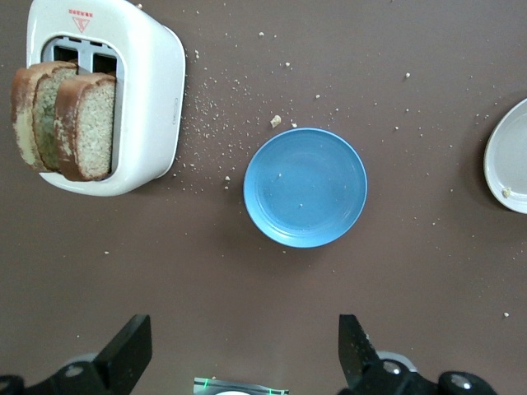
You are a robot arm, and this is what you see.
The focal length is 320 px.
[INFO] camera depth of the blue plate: 526 mm
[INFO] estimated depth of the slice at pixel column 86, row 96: 293 mm
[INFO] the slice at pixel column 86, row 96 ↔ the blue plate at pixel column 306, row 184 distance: 337 mm
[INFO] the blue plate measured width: 196 mm
